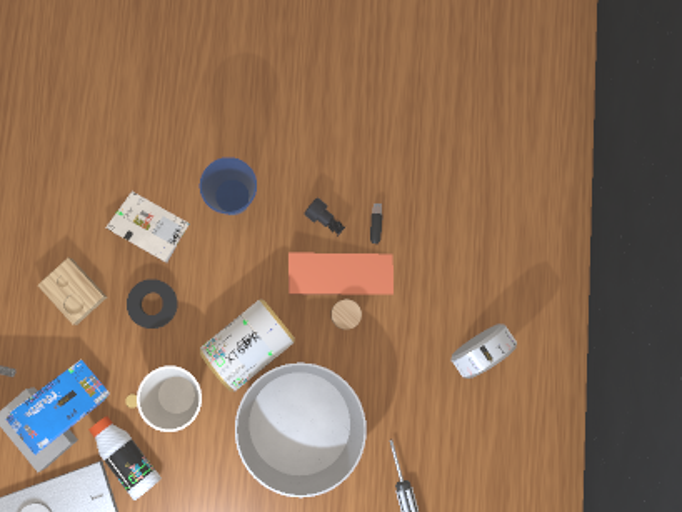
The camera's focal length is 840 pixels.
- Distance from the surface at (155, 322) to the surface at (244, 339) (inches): 5.4
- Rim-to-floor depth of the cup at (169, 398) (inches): 2.9
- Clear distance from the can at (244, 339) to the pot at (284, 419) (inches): 0.4
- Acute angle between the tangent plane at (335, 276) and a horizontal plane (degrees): 10
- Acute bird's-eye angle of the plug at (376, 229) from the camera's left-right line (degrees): 86
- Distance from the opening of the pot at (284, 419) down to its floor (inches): 2.9
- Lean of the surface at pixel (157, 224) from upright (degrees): 70
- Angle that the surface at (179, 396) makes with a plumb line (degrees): 90
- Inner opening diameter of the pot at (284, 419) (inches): 6.4
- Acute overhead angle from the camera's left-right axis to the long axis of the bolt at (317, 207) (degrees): 40
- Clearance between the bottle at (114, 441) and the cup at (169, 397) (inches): 1.8
